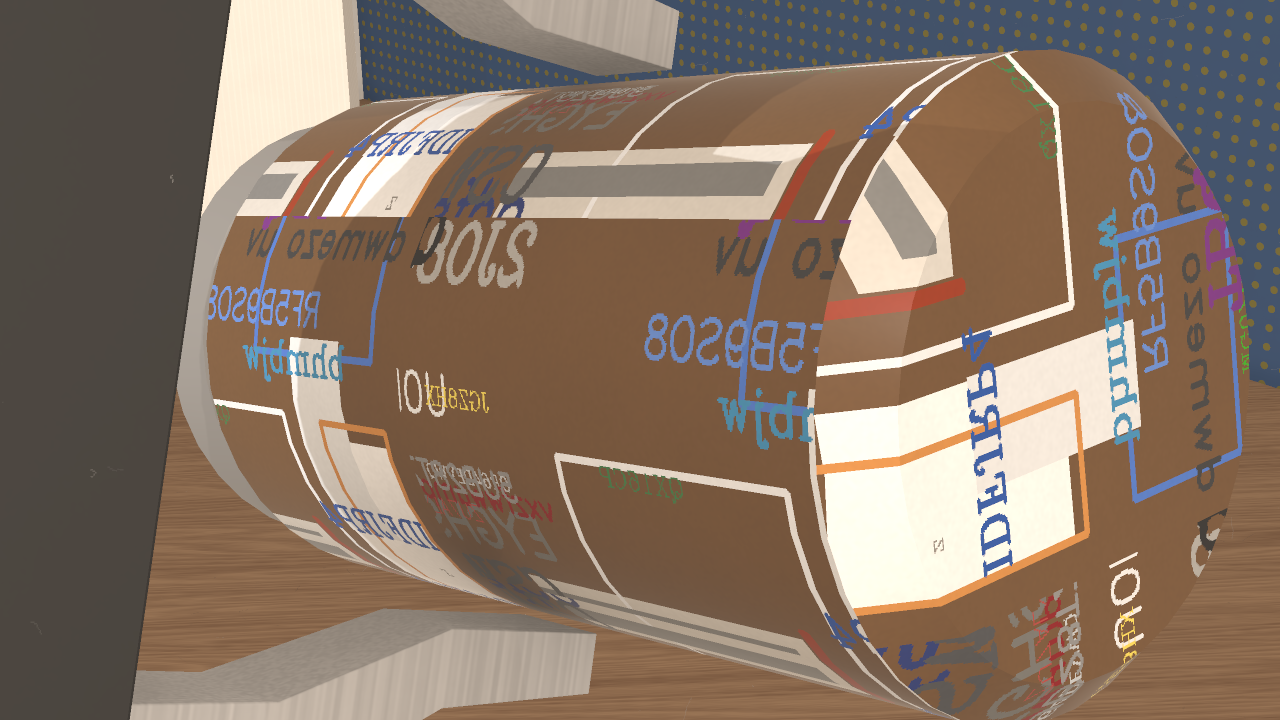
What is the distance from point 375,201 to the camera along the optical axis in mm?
262

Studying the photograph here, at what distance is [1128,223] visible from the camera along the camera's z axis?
0.215 m

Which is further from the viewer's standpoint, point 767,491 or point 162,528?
point 162,528

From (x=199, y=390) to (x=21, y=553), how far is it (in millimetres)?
116

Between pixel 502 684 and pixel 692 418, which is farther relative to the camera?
pixel 502 684

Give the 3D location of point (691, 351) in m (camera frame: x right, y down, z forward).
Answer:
(0.006, -0.001, 0.205)

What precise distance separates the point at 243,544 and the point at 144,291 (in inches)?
80.07

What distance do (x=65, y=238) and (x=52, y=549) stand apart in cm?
3.1

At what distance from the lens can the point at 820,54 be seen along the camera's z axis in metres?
2.966

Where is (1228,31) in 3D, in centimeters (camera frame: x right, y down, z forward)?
(76.4, -42.6, 243.8)

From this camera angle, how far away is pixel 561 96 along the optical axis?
0.848 feet

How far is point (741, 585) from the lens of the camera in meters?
0.210

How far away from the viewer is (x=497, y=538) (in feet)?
0.803

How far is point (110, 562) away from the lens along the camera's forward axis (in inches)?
7.47

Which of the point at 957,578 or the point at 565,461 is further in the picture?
the point at 565,461

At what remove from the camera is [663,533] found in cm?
21.5

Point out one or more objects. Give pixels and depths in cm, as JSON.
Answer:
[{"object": "jar", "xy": [750, 364], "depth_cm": 19.8}]
